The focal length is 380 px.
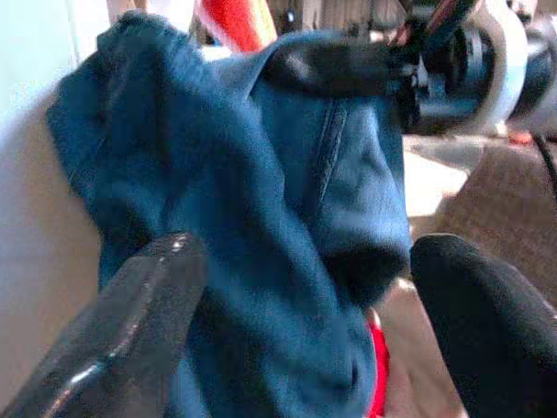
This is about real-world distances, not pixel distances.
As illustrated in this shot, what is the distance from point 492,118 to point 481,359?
0.145 meters

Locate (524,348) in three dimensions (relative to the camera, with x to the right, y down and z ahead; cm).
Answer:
(4.0, 2.3, 6.0)

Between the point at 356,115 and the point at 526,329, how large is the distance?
131 mm

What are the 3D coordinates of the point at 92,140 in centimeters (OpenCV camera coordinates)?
(-9.8, -3.6, 19.5)

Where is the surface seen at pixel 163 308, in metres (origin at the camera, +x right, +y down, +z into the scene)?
(-0.021, 0.019, 0.069)

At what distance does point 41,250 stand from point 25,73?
129 mm

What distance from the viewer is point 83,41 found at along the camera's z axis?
0.243 meters

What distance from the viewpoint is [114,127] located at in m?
0.182

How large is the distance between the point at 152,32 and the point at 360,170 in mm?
114

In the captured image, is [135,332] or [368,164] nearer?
[135,332]

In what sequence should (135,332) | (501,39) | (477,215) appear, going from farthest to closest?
1. (477,215)
2. (501,39)
3. (135,332)

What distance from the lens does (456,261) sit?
0.082 metres

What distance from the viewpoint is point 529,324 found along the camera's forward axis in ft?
0.204

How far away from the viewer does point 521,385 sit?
6.1cm

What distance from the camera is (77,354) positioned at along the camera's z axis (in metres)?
0.056

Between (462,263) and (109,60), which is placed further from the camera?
(109,60)

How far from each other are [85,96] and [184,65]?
73 millimetres

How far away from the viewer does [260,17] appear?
1.301 feet

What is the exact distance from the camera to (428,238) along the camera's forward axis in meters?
0.094

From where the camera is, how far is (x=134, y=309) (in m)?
0.064

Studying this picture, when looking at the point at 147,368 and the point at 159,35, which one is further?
the point at 159,35

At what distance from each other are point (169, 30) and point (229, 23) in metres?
0.266

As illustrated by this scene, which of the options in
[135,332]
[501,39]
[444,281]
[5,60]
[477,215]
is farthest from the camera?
[477,215]
